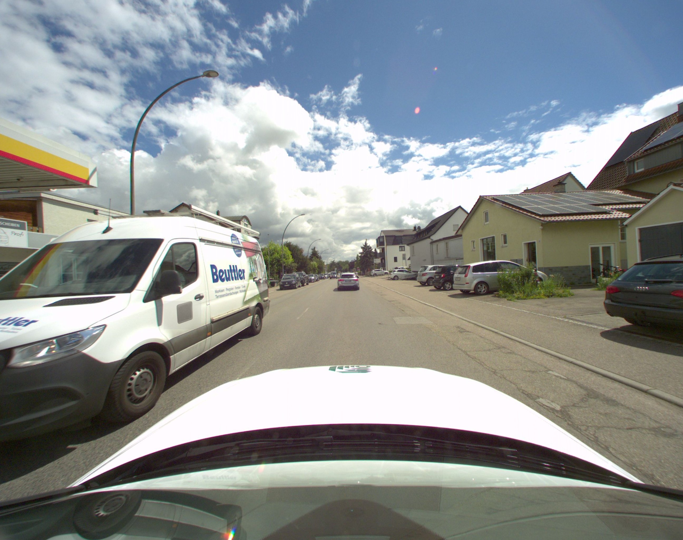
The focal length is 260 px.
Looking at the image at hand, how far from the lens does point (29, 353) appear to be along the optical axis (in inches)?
92.6

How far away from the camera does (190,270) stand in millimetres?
3750

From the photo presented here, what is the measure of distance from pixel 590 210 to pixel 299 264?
3991 centimetres

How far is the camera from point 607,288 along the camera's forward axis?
16.7ft

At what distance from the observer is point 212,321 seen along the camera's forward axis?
4341 millimetres

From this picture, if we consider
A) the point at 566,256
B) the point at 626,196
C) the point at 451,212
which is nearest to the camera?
the point at 566,256

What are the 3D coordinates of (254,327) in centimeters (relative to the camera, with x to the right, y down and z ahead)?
(-242, 154, 672)

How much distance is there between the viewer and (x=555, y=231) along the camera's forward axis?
1406 cm

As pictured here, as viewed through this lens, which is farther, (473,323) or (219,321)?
(473,323)

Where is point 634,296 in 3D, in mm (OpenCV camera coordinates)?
(5384, 512, 4775)

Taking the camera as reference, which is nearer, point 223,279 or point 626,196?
point 223,279

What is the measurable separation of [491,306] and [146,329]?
9.56 meters

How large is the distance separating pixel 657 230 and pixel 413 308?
8.85 metres

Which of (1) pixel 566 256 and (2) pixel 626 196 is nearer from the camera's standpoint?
(1) pixel 566 256

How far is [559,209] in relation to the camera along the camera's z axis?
14550mm

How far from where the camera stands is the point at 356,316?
28.0ft

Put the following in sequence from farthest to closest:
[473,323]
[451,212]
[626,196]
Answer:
[451,212], [626,196], [473,323]

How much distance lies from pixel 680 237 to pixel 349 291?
51.0ft

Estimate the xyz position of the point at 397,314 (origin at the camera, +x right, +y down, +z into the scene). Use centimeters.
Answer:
(177, 156, 876)

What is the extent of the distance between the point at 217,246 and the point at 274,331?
2.68m

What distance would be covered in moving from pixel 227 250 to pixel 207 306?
144cm

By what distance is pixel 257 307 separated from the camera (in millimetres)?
6563

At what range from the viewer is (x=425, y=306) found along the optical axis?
33.9 ft
